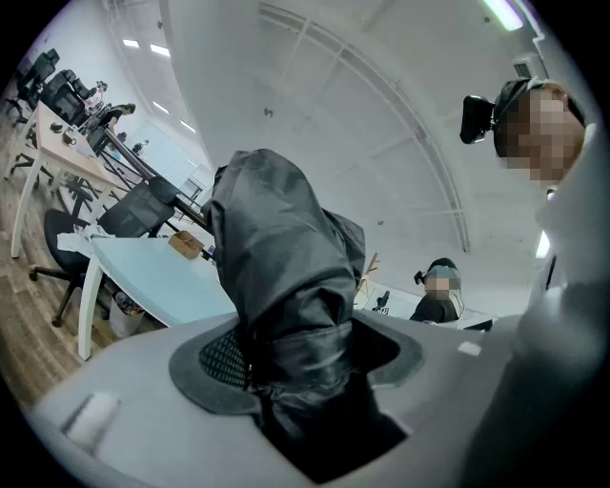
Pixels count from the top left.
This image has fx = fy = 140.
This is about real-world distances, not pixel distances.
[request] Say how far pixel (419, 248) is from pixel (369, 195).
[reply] 7.4 ft
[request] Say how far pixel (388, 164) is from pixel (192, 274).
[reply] 10.7 ft
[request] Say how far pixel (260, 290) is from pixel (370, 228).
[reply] 15.3 ft
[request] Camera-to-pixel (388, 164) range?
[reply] 7.6 ft
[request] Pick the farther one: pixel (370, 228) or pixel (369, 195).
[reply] pixel (370, 228)
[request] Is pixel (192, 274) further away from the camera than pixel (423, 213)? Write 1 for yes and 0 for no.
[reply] 0
